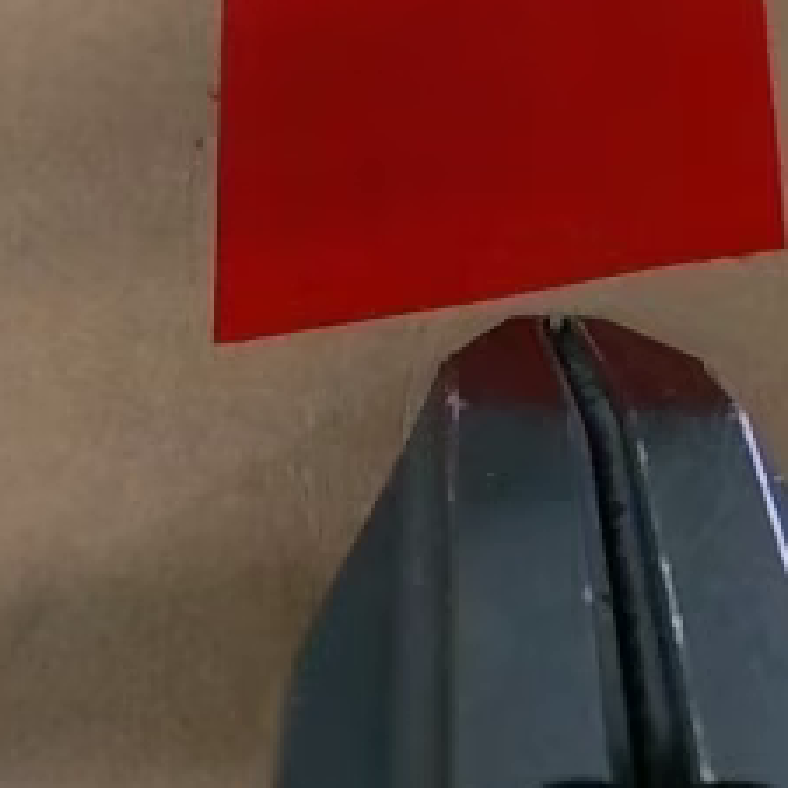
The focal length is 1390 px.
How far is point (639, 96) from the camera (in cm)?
11.4
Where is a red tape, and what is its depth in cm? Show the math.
Pixel: (495, 47)
Endpoints: (222, 64), (764, 30)
Apparent span = √((764 − 222)² + (64 − 30)²) = 543 px
Real span ≈ 4.5 cm
Depth = focal length × real span ÷ apparent span = 1390 × 4.5 ÷ 543 = 11.5 cm
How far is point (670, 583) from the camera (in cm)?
6.6
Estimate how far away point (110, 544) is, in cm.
10.2
